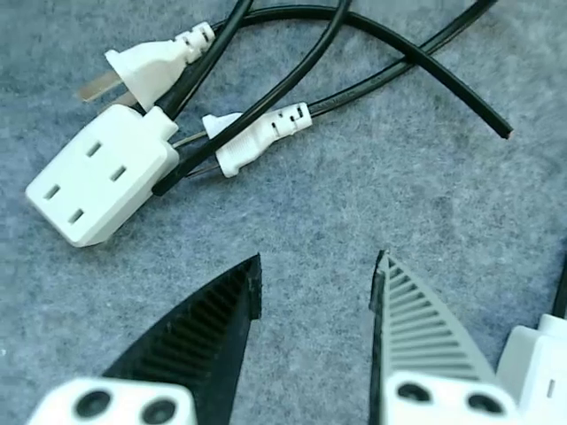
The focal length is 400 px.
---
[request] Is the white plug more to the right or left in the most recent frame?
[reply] left
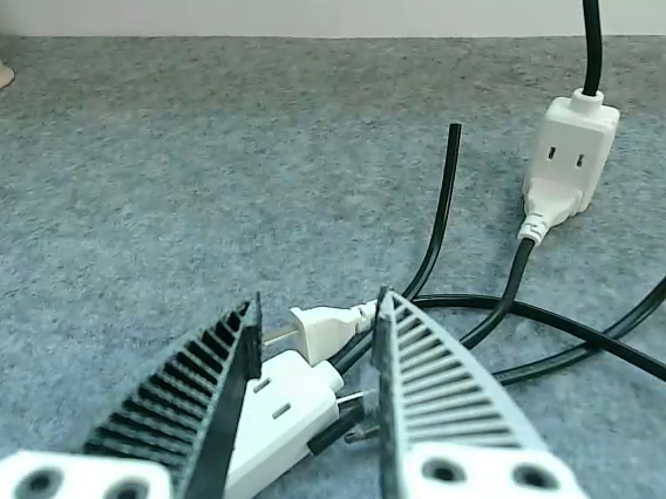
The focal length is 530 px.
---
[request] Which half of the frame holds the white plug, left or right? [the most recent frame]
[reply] right
